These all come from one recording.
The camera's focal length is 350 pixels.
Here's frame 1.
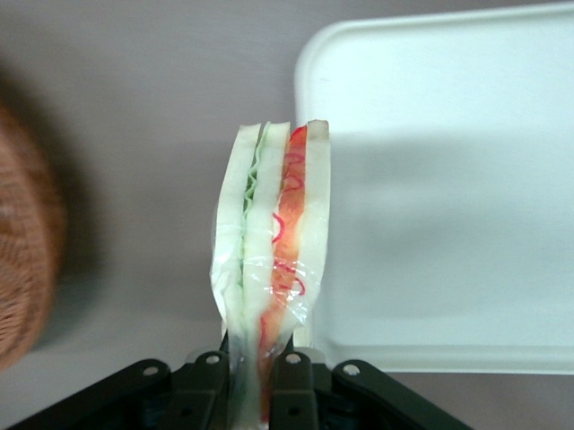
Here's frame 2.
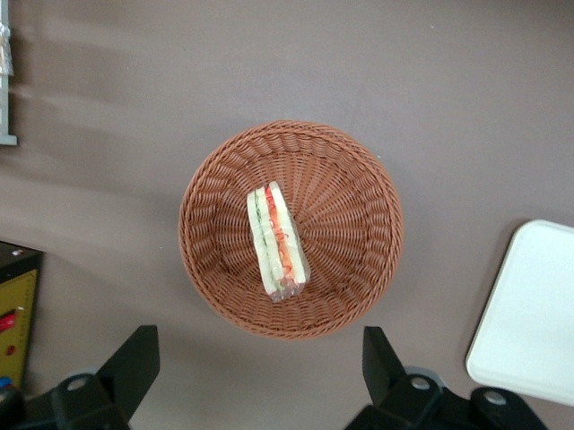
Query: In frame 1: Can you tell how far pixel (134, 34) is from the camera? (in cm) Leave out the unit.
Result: 23.6
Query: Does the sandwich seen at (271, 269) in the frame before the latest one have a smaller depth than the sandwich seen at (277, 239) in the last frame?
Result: yes
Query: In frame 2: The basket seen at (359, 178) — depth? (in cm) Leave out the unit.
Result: 47.0
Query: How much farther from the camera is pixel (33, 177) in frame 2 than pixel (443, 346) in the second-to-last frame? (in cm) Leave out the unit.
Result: 21.0
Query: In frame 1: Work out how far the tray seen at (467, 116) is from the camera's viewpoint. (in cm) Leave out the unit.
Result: 23.2
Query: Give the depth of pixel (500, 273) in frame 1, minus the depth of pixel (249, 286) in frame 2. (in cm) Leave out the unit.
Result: -24.2
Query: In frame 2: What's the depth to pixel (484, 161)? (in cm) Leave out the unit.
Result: 48.9
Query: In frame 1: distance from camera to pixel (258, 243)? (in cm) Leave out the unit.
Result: 12.7
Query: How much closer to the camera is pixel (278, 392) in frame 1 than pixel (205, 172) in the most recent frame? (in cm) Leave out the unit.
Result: 34.6
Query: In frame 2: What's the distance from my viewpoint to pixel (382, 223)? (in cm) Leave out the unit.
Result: 46.6
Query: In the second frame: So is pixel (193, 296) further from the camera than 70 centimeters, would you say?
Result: no
